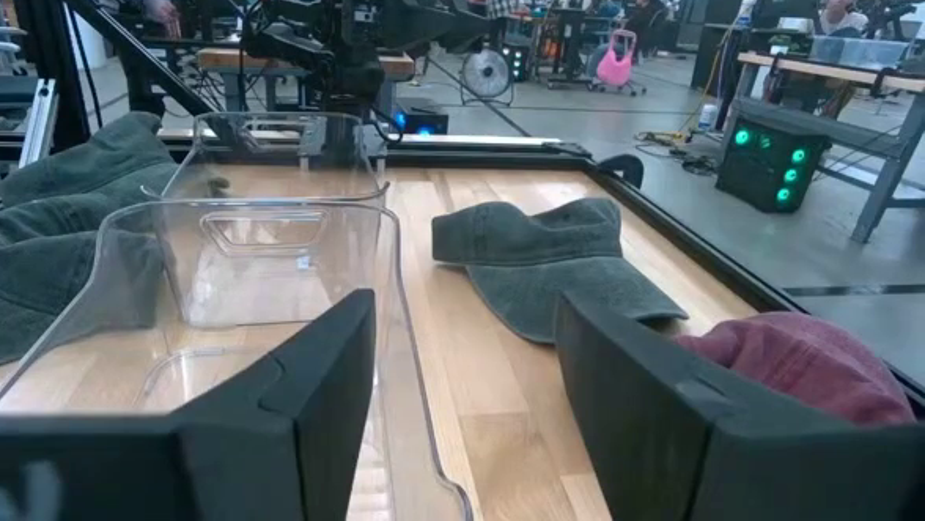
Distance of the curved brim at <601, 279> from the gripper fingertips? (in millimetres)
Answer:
Roughly 332 millimetres
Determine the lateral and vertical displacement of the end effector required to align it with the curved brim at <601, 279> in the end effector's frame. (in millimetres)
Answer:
Right 137 millimetres, down 118 millimetres
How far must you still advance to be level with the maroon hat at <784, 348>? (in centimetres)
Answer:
Roughly 14.9 centimetres
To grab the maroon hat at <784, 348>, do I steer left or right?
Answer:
Right
